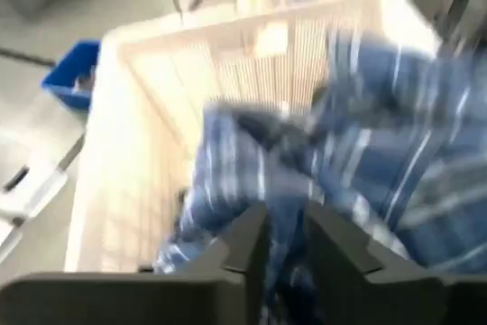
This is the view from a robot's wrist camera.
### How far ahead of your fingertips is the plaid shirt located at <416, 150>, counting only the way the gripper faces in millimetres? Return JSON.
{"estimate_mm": 24}

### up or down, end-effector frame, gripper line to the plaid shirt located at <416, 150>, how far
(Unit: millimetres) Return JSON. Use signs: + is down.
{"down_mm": -19}

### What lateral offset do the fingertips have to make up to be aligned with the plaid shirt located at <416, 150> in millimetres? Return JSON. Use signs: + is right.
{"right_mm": 56}

